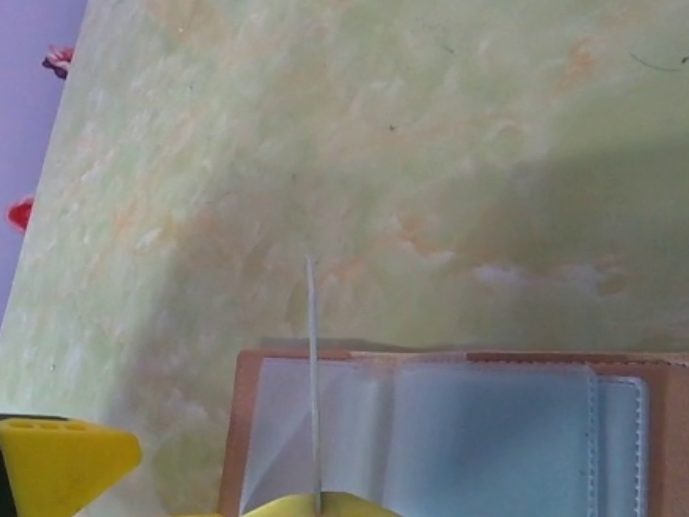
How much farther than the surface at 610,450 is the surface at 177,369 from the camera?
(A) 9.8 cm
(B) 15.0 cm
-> (B) 15.0 cm
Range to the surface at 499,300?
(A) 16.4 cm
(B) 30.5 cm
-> (A) 16.4 cm
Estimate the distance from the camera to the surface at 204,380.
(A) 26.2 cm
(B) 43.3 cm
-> (A) 26.2 cm
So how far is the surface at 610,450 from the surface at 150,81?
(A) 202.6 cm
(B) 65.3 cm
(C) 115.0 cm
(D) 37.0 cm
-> (D) 37.0 cm
